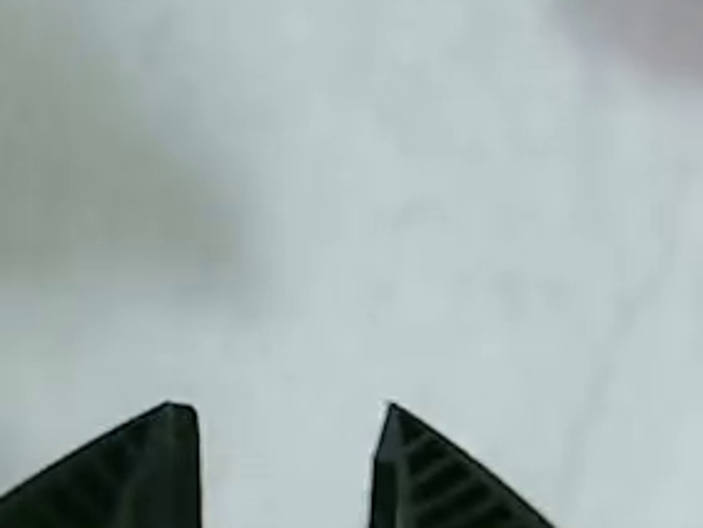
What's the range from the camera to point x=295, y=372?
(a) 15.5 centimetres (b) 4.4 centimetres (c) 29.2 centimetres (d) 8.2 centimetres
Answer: a
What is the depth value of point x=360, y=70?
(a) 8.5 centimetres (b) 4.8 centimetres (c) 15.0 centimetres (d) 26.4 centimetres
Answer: c
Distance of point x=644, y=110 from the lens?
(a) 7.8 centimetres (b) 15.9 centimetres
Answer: b
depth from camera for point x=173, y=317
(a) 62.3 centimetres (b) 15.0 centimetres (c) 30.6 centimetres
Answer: b
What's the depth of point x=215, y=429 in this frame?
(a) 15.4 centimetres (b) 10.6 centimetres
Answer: a
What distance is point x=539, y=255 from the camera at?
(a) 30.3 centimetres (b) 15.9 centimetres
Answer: b
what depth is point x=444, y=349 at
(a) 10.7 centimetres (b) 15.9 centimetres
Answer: b
